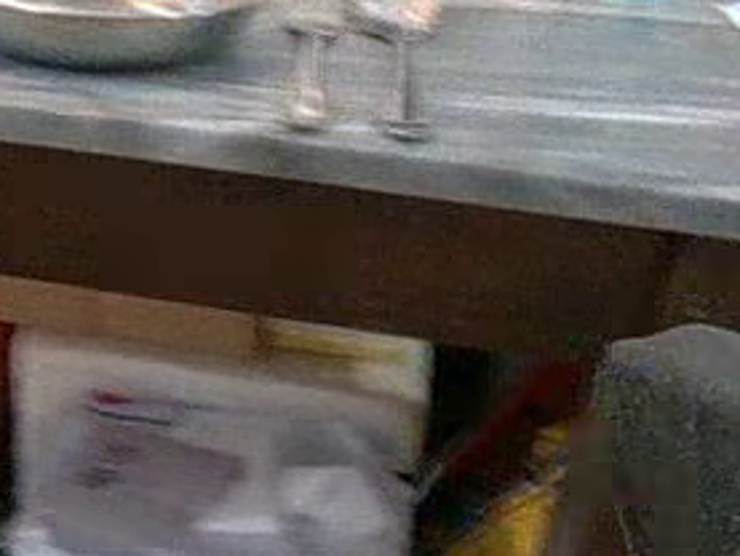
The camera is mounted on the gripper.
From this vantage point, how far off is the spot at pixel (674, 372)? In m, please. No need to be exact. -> 0.10
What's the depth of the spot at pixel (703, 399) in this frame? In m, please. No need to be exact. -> 0.09
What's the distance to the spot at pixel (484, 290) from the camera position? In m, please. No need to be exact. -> 0.48
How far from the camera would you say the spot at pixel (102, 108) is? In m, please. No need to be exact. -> 0.43
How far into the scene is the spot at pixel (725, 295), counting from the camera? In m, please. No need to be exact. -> 0.47
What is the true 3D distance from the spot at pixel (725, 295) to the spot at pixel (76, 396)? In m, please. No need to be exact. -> 0.71
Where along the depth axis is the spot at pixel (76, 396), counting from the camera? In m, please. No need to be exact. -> 1.03
